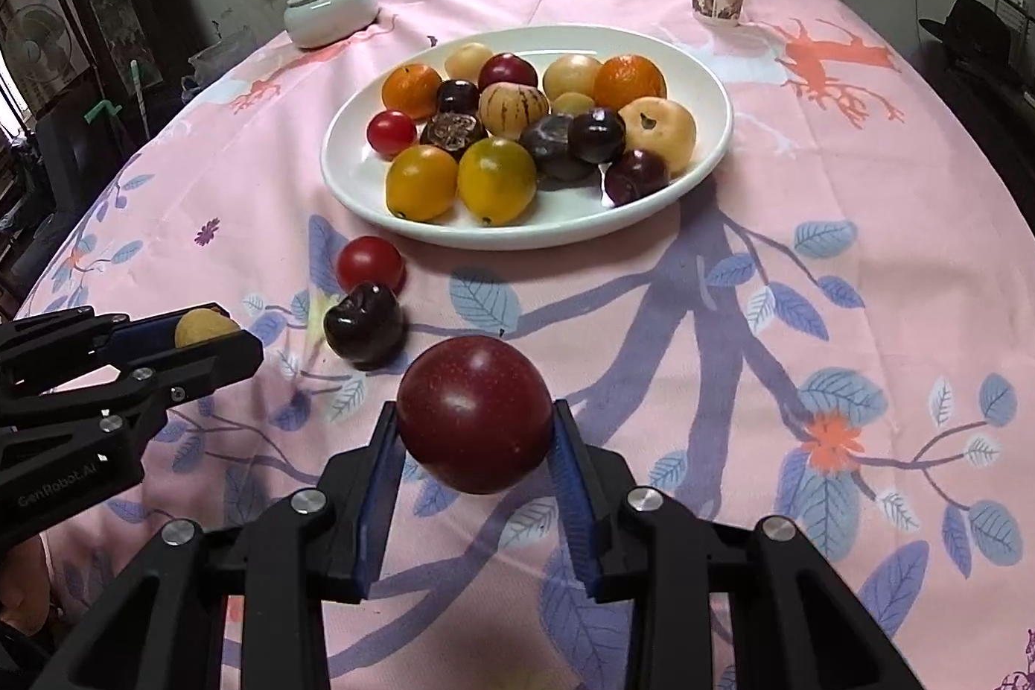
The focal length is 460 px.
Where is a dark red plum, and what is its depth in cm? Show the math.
Location: (476, 413)
Edges: (423, 466), (529, 360)
Span in pixels = √((529 − 423)² + (466 − 360)²) = 150 px
Physical span ≈ 3.8 cm
Depth = focal length × physical span / span in pixels = 460 × 3.8 / 150 = 11.7 cm
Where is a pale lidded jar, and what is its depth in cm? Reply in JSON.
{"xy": [330, 7], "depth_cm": 49.9}
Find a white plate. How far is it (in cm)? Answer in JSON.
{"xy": [634, 214], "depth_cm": 18.2}
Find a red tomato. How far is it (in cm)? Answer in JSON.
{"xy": [370, 263], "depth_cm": 20.7}
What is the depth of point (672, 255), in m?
0.200
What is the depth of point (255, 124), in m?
0.406
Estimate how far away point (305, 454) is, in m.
0.173
